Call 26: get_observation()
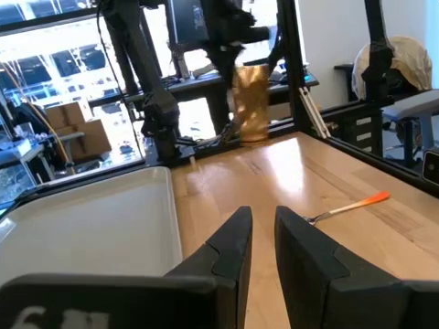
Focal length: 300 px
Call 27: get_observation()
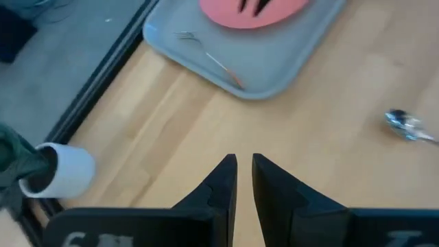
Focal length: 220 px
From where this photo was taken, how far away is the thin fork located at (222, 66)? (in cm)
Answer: 42
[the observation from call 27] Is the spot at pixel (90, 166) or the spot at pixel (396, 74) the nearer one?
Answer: spot at pixel (396, 74)
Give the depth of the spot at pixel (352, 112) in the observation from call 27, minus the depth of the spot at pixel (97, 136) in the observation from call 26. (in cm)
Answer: -249
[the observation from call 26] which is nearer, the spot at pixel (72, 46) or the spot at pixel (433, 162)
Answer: spot at pixel (433, 162)
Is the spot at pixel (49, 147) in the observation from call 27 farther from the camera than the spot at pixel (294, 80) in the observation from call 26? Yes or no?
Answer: No.
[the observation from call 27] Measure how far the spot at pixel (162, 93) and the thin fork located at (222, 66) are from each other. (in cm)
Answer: 13
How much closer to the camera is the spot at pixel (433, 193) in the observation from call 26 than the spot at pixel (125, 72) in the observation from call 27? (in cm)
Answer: 10
